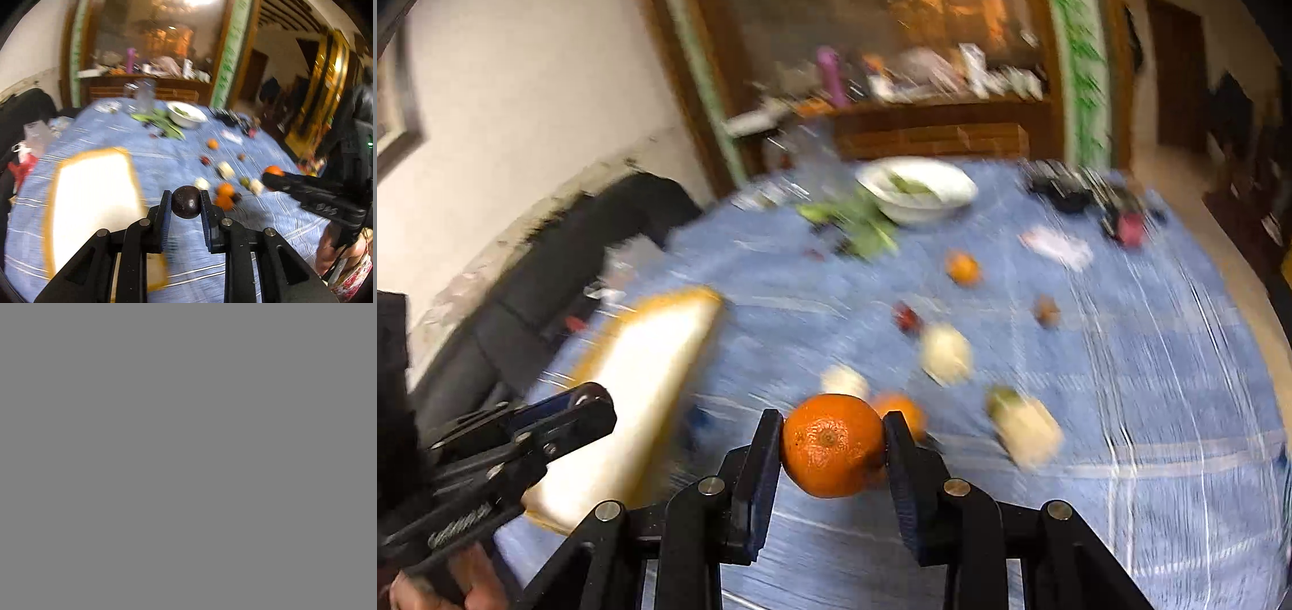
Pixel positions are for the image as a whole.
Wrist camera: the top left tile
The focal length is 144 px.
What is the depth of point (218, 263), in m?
0.188
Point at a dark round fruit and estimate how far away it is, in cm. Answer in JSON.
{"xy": [186, 205], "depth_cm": 11.0}
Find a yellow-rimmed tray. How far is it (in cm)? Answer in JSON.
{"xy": [93, 186], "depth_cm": 26.0}
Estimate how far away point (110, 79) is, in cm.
95.0
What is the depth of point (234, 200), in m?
0.295
